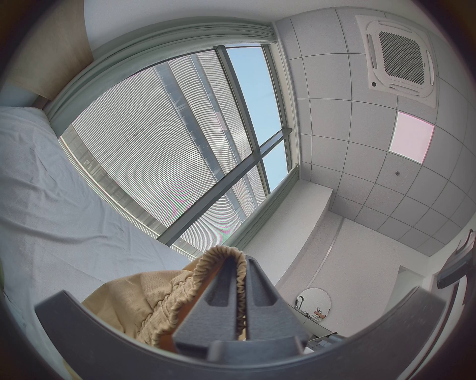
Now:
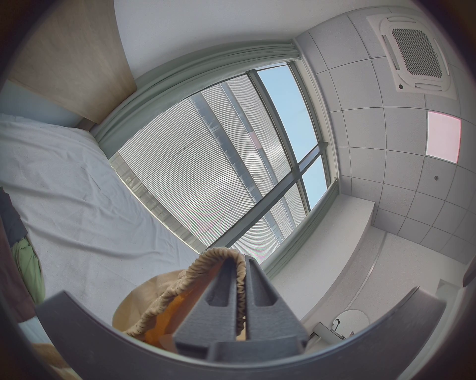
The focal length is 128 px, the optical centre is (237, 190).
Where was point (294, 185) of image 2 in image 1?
[254, 167]
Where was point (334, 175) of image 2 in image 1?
[295, 161]
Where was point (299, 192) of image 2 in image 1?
[259, 174]
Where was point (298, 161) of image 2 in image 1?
[260, 144]
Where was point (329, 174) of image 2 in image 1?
[290, 159]
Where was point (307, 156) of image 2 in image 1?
[269, 140]
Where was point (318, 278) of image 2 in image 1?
[277, 258]
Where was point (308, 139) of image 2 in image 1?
[271, 123]
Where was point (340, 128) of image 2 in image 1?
[305, 116]
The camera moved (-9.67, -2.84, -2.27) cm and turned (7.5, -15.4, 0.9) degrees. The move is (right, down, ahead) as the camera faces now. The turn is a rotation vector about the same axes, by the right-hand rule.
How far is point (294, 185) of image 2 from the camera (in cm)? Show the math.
Match in image 1: (254, 167)
Lens distortion: small
Without the rotation = (254, 167) rotated by (-7.5, 15.4, -0.9) degrees = (290, 182)
Shift in x = 290 - 294 = -4 px, too small to triangulate
Depth: about 180.5 cm
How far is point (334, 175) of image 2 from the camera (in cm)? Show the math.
Match in image 1: (295, 161)
Lens distortion: too large to triangulate
Depth: about 221.3 cm
